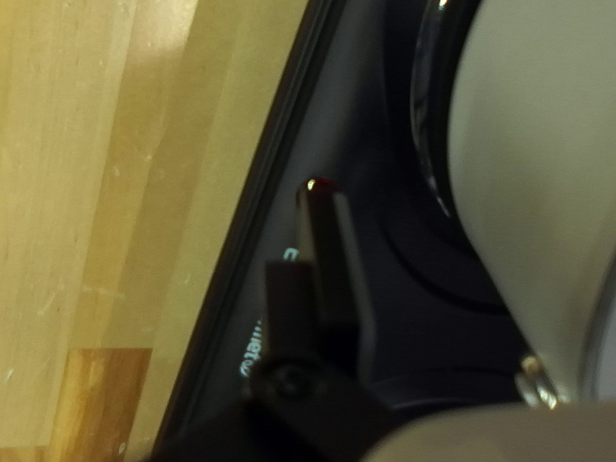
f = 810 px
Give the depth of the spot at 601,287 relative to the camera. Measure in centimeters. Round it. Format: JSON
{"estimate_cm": 14}

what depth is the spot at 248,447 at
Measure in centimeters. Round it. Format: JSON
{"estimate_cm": 10}

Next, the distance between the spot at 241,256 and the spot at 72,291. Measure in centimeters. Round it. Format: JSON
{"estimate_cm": 8}

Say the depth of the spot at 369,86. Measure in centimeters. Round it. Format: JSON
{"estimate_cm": 23}

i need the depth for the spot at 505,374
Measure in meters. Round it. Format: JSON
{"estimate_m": 0.32}

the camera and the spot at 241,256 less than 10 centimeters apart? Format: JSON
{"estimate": false}

